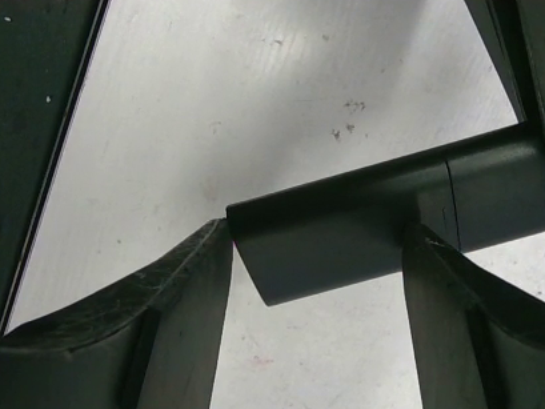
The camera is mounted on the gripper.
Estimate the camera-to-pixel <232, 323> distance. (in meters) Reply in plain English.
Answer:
It's 0.281 meters away.
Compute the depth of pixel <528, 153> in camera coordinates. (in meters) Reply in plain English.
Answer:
Looks like 0.135 meters.
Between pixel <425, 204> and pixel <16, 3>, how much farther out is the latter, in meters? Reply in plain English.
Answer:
Pixel <16, 3> is 0.072 meters farther back.
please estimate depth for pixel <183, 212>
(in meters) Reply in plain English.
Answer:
About 0.256 meters.
